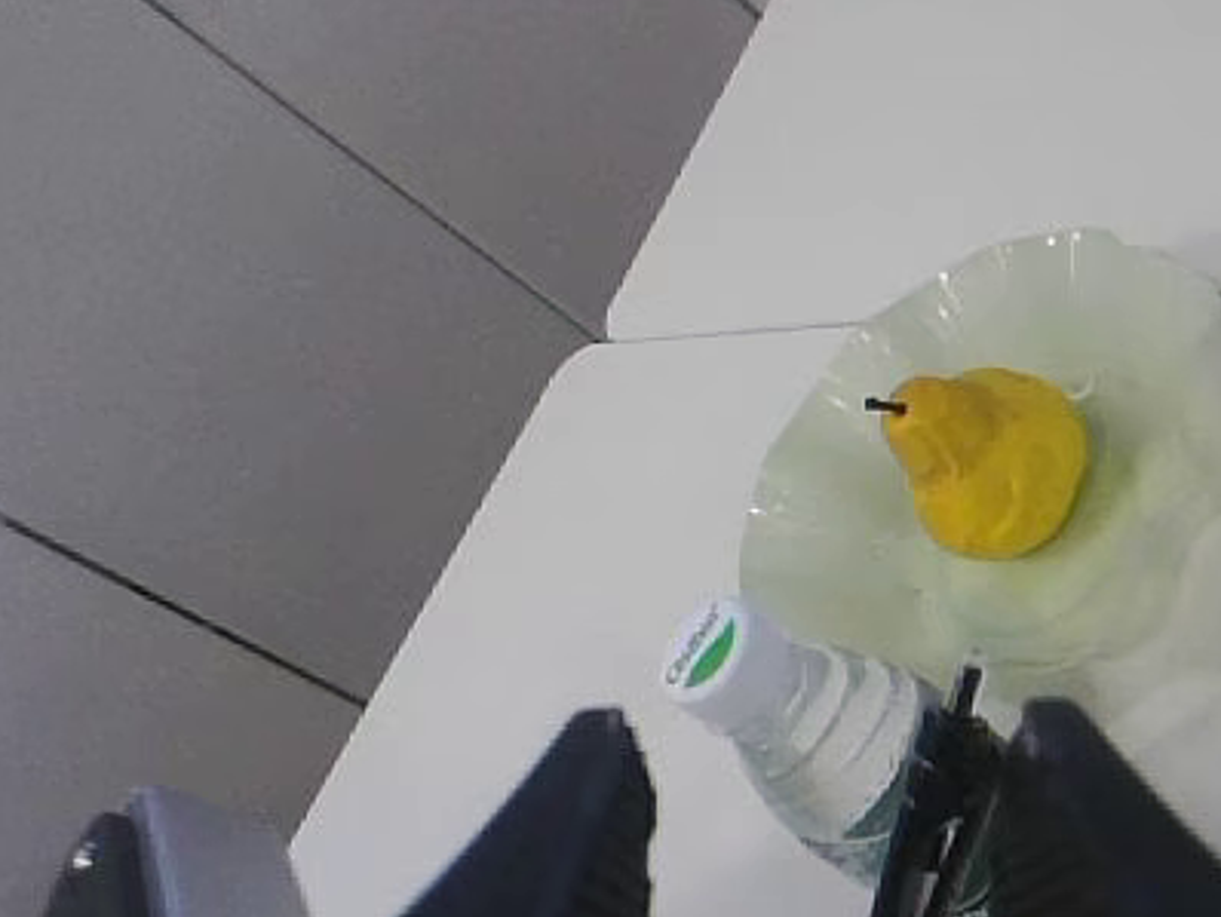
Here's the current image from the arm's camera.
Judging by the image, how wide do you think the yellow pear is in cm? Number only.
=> 7.0
